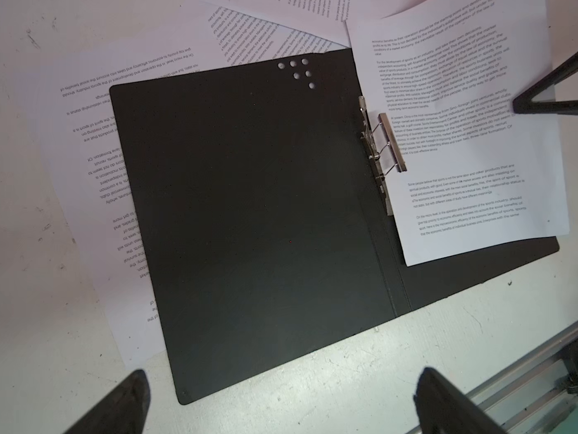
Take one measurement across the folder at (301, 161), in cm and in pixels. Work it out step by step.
Physical span ≈ 30.9 cm
Endpoints: (261, 62), (370, 328)
Apparent span = √((370 − 261)² + (328 − 62)²) = 287 px
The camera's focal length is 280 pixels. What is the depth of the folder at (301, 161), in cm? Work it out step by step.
Depth = focal length × physical span / apparent span = 280 × 30.9 / 287 = 30.1 cm
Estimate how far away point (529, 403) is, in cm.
31.8
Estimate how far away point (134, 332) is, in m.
0.259
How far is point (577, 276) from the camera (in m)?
0.361
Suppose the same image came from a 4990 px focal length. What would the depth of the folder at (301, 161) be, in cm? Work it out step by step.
Depth = focal length × physical span / apparent span = 4990 × 30.9 / 287 = 537.3 cm
